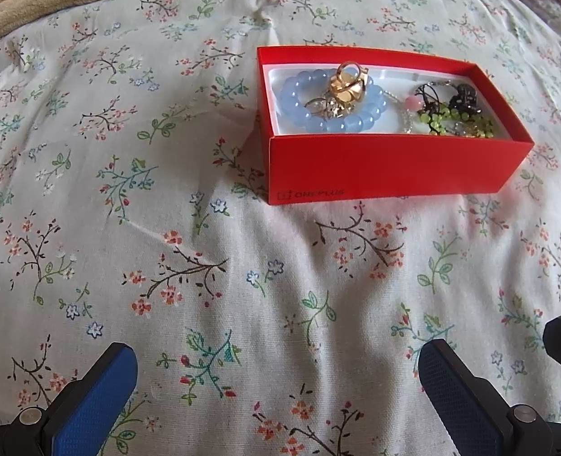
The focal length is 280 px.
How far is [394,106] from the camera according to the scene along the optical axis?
0.682 ft

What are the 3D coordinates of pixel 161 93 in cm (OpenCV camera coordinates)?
(-9.9, -11.3, 24.8)

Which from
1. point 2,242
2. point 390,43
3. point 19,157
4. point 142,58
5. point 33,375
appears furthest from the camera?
point 390,43

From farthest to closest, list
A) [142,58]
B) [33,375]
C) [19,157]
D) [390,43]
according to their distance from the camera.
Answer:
1. [390,43]
2. [142,58]
3. [19,157]
4. [33,375]

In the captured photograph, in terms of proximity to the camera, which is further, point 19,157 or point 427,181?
point 19,157

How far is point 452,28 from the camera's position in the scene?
0.321m

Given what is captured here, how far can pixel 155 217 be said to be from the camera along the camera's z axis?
194mm

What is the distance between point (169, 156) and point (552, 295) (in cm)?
29.0

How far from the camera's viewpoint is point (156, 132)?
0.226 m

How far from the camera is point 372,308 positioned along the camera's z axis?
0.176 meters

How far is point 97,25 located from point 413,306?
1.496ft

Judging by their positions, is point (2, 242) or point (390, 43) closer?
point (2, 242)

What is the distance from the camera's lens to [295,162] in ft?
0.575

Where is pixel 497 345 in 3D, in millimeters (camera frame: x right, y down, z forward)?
(135, 72, 166)

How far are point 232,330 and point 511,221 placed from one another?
0.684 feet

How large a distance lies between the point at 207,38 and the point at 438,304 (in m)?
0.303

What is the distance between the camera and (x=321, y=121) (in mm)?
191

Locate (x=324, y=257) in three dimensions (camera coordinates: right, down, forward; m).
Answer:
(0.026, 0.017, 0.191)

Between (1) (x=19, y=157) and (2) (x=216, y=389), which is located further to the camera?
(1) (x=19, y=157)

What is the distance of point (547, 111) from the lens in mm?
272

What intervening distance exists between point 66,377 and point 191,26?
341 millimetres

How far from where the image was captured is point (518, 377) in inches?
6.03

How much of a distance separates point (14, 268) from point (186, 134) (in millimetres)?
159
